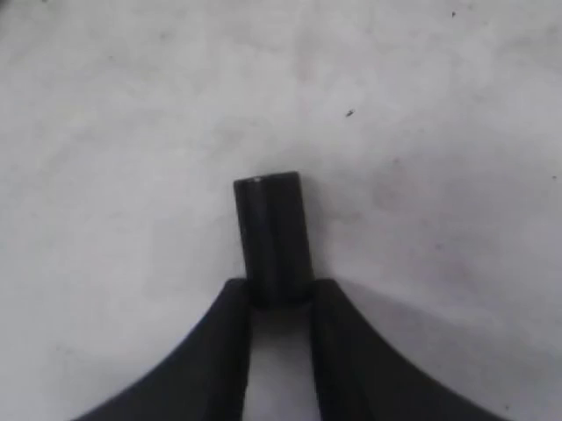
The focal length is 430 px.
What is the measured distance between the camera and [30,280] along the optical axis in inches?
4.68

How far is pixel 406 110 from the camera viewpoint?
0.112 meters

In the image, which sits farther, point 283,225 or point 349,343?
point 283,225

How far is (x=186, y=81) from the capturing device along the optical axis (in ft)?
0.375

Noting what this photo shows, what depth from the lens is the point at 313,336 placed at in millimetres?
111

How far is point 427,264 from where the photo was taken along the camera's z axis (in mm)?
114

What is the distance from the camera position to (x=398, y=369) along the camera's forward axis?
0.245 ft

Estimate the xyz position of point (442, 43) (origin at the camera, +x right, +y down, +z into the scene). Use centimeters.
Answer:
(4.1, -3.8, 11.1)

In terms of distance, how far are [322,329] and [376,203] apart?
0.118 ft

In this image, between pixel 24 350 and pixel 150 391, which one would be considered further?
pixel 24 350

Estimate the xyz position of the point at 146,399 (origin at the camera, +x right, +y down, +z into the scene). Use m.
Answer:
(-0.020, 0.031, 0.065)

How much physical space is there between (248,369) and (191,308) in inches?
0.87

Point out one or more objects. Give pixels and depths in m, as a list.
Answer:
- white tabletop (439, 219): 0.113 m

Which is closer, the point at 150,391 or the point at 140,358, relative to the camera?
the point at 150,391

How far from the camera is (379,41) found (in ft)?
0.366

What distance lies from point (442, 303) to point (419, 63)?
2.47 inches

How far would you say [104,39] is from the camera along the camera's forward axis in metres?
0.115

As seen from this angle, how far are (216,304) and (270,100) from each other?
5.4cm
